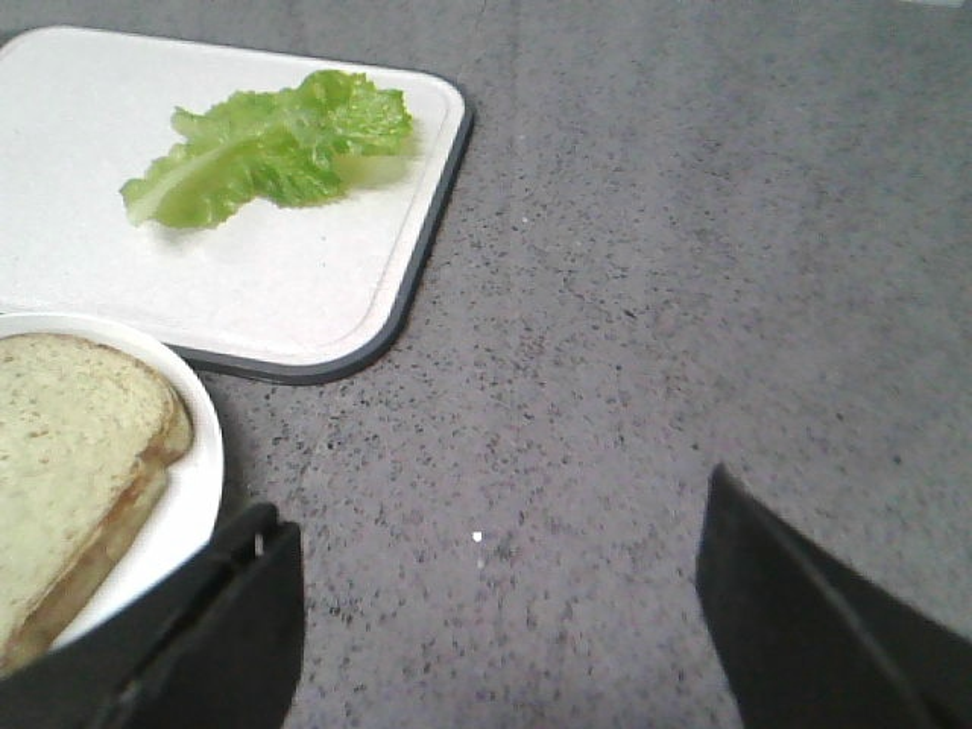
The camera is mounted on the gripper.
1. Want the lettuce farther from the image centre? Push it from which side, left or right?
right
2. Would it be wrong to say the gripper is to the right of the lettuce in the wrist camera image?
no
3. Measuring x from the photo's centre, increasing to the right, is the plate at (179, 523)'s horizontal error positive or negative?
negative
